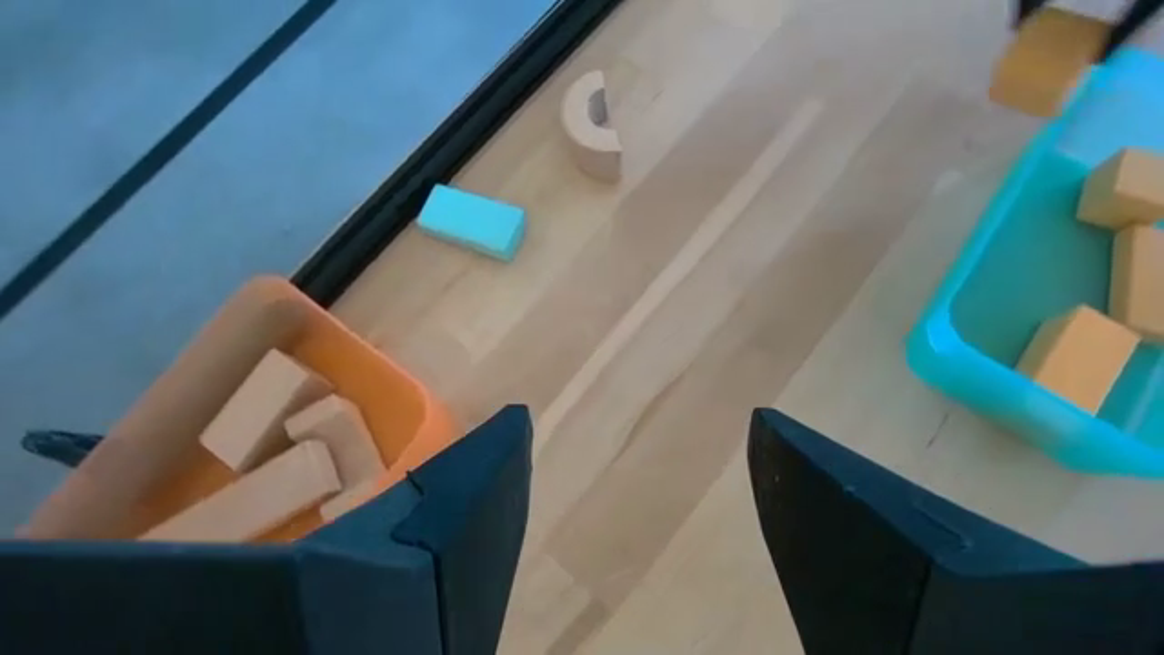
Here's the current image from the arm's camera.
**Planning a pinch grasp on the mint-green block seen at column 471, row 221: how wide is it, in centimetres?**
3

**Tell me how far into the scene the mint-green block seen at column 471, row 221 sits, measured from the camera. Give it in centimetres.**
35

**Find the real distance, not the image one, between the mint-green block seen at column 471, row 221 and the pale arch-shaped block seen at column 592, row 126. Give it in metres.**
0.09

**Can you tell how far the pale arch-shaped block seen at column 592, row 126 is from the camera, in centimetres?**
35

